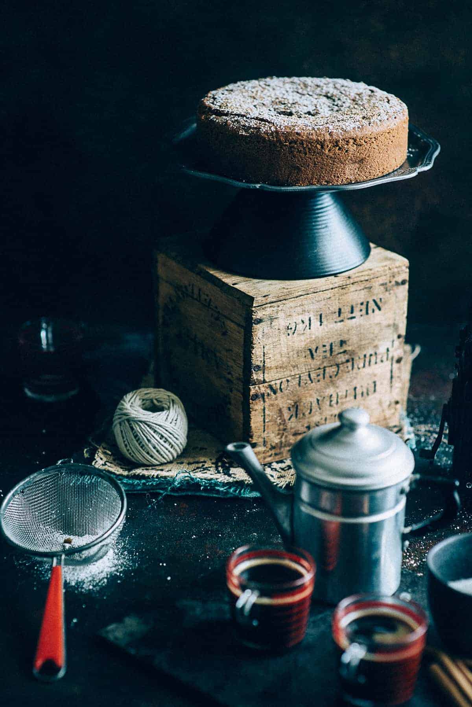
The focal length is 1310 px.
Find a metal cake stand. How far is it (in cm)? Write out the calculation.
Position in the image: (293, 219)
Edge pixels: (210, 232), (431, 166)
Size in pixels = sqrt((431 - 210)**2 + (232 - 166)**2) = 231 px
True size ~ 22.3 cm
Depth = focal length * true size / size in pixels = 1310 * 22.3 / 231 = 126.5 cm
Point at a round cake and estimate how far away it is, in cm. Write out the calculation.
Position in the image: (301, 131)
Edge pixels: (198, 130), (408, 133)
Size in pixels = sqrt((408 - 198)**2 + (133 - 130)**2) = 210 px
True size ~ 19.5 cm
Depth = focal length * true size / size in pixels = 1310 * 19.5 / 210 = 121.6 cm
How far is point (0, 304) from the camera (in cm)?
160.1
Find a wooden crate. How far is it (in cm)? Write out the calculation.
Position in the image: (279, 345)
Edge pixels: (158, 339), (402, 353)
Size in pixels = sqrt((402 - 158)**2 + (353 - 339)**2) = 244 px
True size ~ 24.4 cm
Depth = focal length * true size / size in pixels = 1310 * 24.4 / 244 = 131.0 cm
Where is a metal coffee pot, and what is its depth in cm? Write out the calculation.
Position in the image: (349, 503)
Edge pixels: (299, 440), (401, 571)
Size in pixels = sqrt((401 - 299)**2 + (571 - 440)**2) = 166 px
True size ~ 13.4 cm
Depth = focal length * true size / size in pixels = 1310 * 13.4 / 166 = 105.7 cm
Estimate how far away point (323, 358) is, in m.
1.30
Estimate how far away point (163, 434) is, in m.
1.27
